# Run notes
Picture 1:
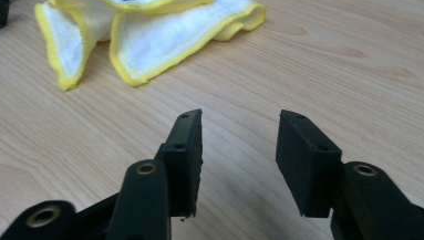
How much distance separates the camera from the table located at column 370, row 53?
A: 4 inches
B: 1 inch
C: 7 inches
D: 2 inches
C: 7 inches
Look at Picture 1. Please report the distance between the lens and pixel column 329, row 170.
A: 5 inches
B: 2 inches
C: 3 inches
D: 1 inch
C: 3 inches
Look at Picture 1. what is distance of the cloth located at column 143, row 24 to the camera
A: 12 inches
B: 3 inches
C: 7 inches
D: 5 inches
C: 7 inches
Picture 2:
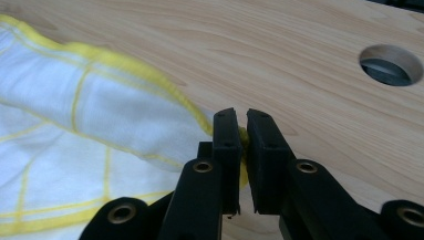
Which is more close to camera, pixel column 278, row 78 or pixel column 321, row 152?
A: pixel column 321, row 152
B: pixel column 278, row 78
A: pixel column 321, row 152
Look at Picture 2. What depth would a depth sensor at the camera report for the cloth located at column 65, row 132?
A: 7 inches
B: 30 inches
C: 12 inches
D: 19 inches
A: 7 inches
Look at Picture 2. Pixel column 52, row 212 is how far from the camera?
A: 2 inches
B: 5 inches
B: 5 inches
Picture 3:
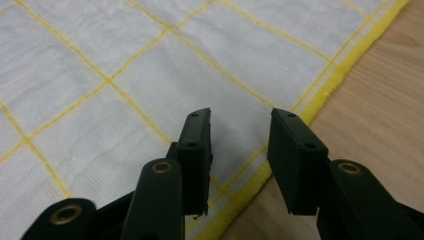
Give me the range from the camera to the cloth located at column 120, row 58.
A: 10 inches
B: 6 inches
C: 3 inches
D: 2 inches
B: 6 inches
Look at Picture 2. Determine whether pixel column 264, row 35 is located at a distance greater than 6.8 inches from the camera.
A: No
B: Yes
B: Yes
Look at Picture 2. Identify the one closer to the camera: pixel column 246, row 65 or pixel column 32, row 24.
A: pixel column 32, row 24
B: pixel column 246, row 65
B: pixel column 246, row 65
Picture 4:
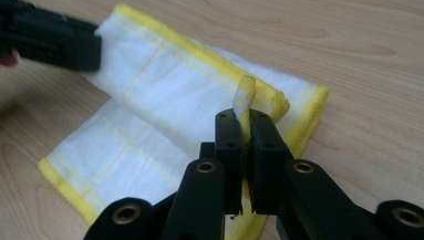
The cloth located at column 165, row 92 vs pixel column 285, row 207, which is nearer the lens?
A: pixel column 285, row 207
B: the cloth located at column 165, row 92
A: pixel column 285, row 207
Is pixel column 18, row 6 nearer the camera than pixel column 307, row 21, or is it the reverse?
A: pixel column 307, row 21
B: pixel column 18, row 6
B: pixel column 18, row 6
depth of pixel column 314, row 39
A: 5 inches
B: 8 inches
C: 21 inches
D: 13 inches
B: 8 inches
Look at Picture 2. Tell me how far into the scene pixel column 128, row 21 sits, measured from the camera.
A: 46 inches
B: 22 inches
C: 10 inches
C: 10 inches
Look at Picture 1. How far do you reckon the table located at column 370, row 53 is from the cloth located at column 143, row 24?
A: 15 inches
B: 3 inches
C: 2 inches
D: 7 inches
D: 7 inches
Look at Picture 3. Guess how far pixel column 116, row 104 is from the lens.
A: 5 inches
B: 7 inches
A: 5 inches
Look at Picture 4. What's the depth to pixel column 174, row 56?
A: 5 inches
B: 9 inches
A: 5 inches
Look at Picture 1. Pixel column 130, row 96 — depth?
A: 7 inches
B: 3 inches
A: 7 inches
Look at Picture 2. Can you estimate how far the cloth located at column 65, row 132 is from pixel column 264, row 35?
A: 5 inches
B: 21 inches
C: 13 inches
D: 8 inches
D: 8 inches
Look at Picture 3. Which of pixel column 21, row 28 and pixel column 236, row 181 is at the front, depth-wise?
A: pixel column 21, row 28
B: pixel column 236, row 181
B: pixel column 236, row 181
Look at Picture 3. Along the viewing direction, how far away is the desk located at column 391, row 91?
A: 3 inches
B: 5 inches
B: 5 inches
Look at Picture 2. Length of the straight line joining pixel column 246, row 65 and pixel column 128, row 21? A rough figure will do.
6 inches
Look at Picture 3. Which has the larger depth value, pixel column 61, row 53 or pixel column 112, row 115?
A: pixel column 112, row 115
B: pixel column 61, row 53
B: pixel column 61, row 53
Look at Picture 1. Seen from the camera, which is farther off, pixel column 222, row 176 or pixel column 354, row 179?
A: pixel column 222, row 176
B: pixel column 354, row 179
A: pixel column 222, row 176
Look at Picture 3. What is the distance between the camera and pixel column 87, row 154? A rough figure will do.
4 inches
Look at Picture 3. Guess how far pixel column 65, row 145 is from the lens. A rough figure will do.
5 inches
